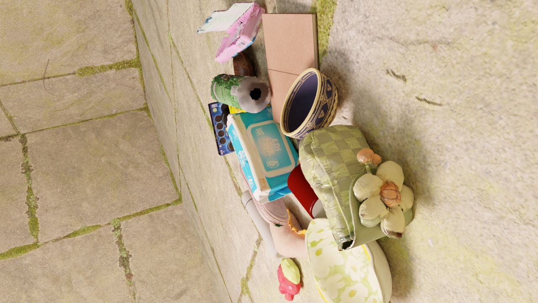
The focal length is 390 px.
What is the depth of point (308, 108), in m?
0.58
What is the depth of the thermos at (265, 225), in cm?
105.2
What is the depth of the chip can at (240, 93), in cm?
84.2
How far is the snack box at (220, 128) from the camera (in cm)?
108.3
